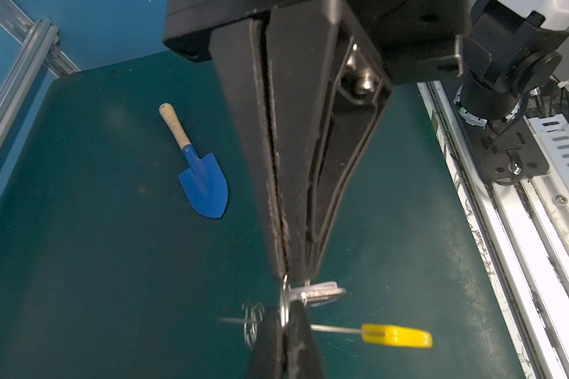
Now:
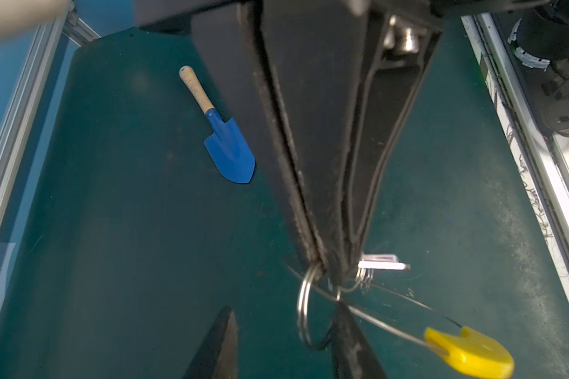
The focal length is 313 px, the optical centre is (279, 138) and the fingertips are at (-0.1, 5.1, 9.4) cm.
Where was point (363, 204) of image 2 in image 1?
[325, 208]
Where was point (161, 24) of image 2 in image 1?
[183, 39]
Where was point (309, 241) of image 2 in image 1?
[277, 226]
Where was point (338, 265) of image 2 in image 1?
[298, 256]
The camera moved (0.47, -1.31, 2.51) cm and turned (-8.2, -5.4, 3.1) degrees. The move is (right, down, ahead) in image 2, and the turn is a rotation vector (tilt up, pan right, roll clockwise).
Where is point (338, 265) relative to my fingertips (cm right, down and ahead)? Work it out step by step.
Same point in image 1: (298, 256)
Lens distortion: small
Corrected for the turn = (298, 256) rotated by (8.2, 5.4, -3.1) degrees = (331, 206)
Shift in y = 206 - 265 = -59 px
Pixels from centre = 206 - 138 = 68 px
Depth = (focal length * move down - pixels from centre * move ahead) / shift = (313 * (-1.31) - 68 * 2.51) / (-59) = (-410.03 - 170.68) / (-59) = -580.71 / (-59) = 9.8 cm
Right of the camera: about 1.9 cm
Down from the camera: about 3.7 cm
Offset = (right, down, depth) - fingertips = (1.9, 3.7, 9.8) - (-0.1, 5.1, 9.4) = (2.0, -1.4, 0.4) cm
Between the fingers? maybe
